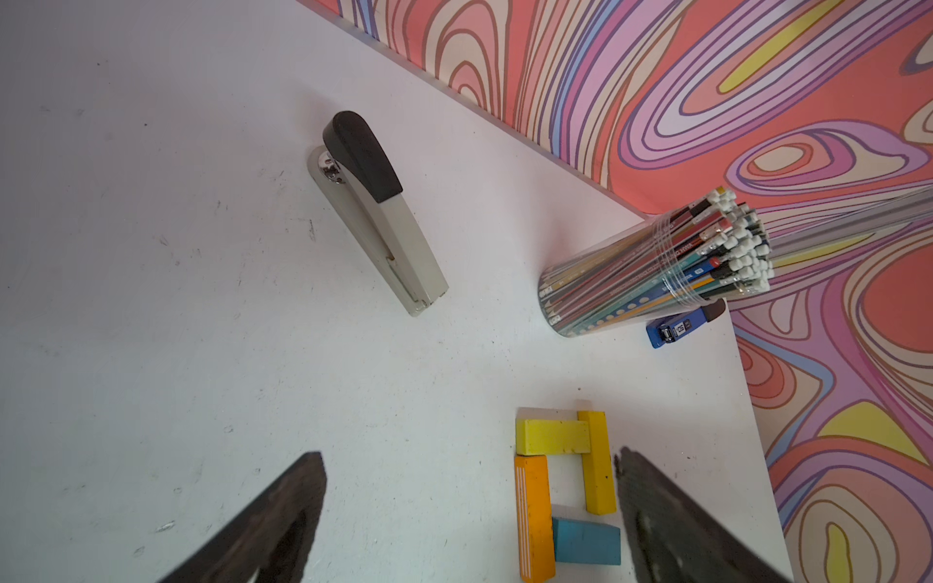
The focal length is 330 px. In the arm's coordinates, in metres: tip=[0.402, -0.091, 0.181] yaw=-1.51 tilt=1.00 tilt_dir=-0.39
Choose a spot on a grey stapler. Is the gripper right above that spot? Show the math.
Grey stapler: at (351, 171)
Going straight down, the gripper lands at: (331, 448)
Offset right in the picture ≈ -0.025 m (as if seen from straight overhead; perspective puts the point's pixel right of the landing spot)
Offset up in the picture ≈ 0.171 m
Picture right, in the arm's axes = (cos(yaw), sin(yaw)) = (cos(-1.51), sin(-1.51)) = (0.061, -0.998)
Picture up, in the arm's axes = (-sin(yaw), cos(yaw)) = (0.998, 0.061)
Move = offset right · picture right + offset up · picture up = -0.025 · (0.061, -0.998) + 0.171 · (0.998, 0.061) = (0.169, 0.035) m
New position = tip + move = (0.402, -0.091) + (0.169, 0.035) = (0.571, -0.056) m
Distance to move = √(0.169² + 0.035²) = 0.173 m
Lined up (within 0.02 m)? 0.173 ≥ 0.02, so no
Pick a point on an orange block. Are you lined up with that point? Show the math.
Orange block: at (532, 490)
Going straight down, the gripper lands at: (331, 448)
Offset right in the picture ≈ 0.168 m
Offset up in the picture ≈ -0.034 m
Picture right, in the arm's axes = (cos(yaw), sin(yaw)) = (cos(-1.51), sin(-1.51)) = (0.061, -0.998)
Picture up, in the arm's axes = (-sin(yaw), cos(yaw)) = (0.998, 0.061)
Move = offset right · picture right + offset up · picture up = 0.168 · (0.061, -0.998) + (-0.034) · (0.998, 0.061) = (-0.024, -0.170) m
New position = tip + move = (0.402, -0.091) + (-0.024, -0.170) = (0.378, -0.261) m
Distance to move = √((-0.024)² + (-0.170)²) = 0.172 m
Lined up (within 0.02 m)? 0.172 ≥ 0.02, so no
